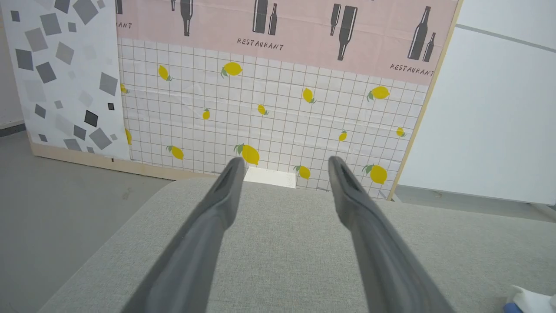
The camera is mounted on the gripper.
Operator: What distance separates the surface at [484, 178] from the camera?
1: 1.142 m
2: 0.695 m
3: 0.423 m
Robot: 1
Operator: is the surface at [276, 298] behind the surface at [498, 284] depth-wise
1: No
2: Yes
Robot: 1
Operator: What distance separates the surface at [377, 151] from the surface at [498, 284]?
1: 0.985 m
2: 0.702 m
Robot: 2
